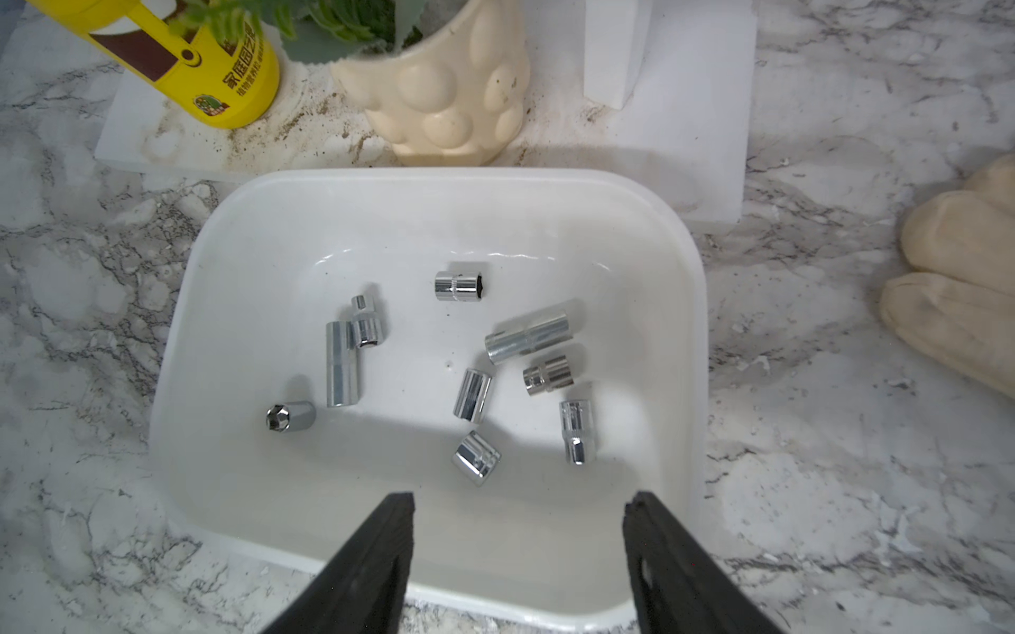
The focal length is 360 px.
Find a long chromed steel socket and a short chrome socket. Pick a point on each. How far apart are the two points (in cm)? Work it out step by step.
Long chromed steel socket: at (544, 331), depth ≈ 20.3 cm
Short chrome socket: at (291, 417), depth ≈ 20.8 cm
Gap across the image ≈ 15.5 cm
Depth gap = 20.8 − 20.3 = 0.5 cm
Straight-line distance = √(gap across the image² + depth gap²) = √(15.5² + 0.5²) = 15.5 cm
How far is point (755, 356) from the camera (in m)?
0.188
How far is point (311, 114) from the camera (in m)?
0.248
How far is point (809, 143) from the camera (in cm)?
20.1
